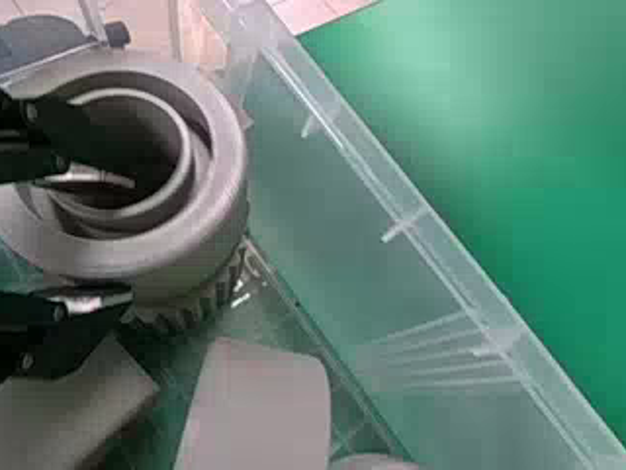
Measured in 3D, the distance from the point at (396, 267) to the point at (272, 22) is 0.101 meters.
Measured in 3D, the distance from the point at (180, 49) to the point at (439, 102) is 0.232 meters.
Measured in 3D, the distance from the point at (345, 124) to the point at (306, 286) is 0.117 meters.
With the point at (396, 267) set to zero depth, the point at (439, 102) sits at 0.201 meters.
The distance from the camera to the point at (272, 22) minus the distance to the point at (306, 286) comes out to -0.086 meters.
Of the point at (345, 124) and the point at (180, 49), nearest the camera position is the point at (345, 124).
